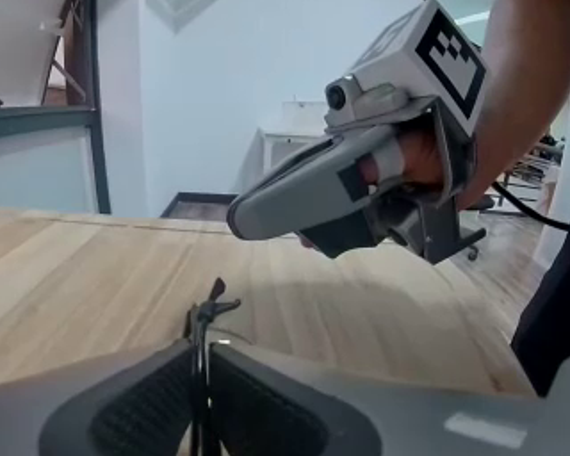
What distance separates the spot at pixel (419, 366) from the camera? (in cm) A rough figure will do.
17

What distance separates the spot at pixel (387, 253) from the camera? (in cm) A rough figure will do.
32

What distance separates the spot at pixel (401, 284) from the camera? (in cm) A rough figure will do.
26

